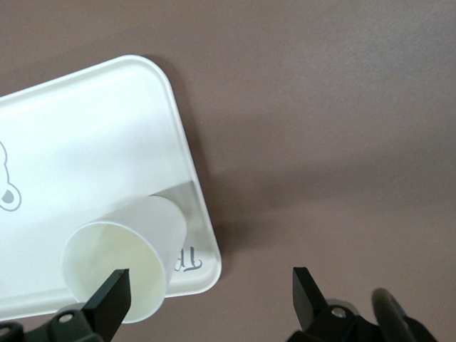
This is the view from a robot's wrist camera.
In gripper coordinates, the vertical delta from the gripper's pointing axis to the tray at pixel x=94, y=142 is 8 centimetres up.
